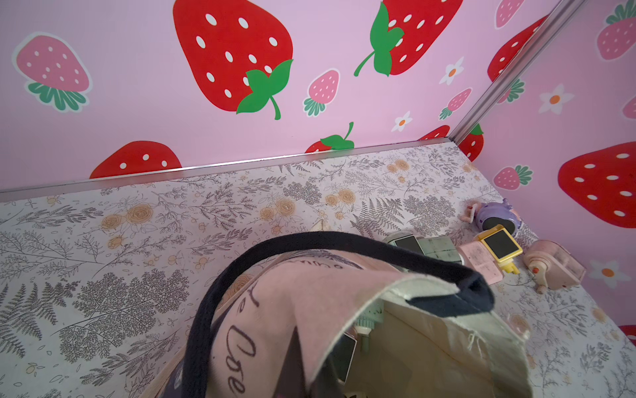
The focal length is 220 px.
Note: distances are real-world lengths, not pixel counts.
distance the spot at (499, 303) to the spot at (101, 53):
74 cm
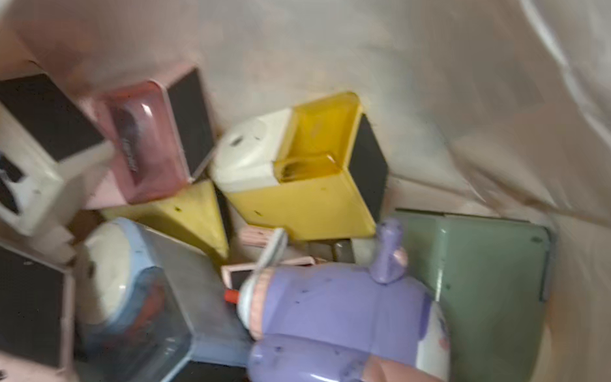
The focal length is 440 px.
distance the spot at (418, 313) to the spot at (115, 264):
13 cm
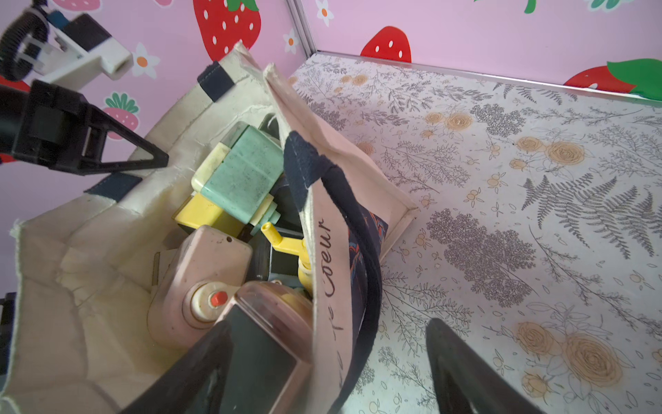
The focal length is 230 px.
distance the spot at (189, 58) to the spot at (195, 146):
41 cm
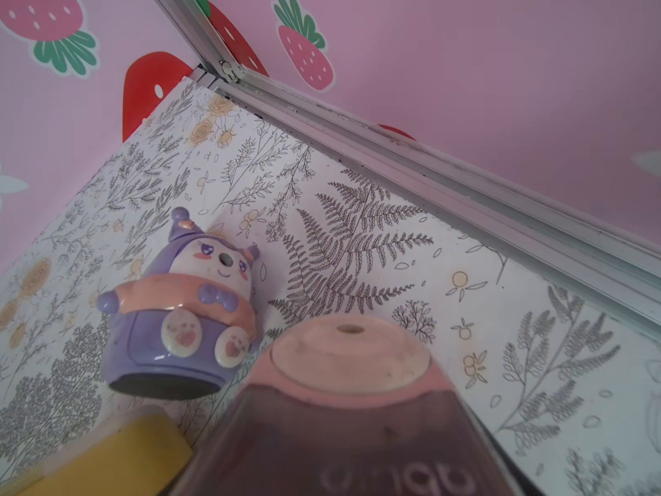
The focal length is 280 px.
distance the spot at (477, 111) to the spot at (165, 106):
36 cm
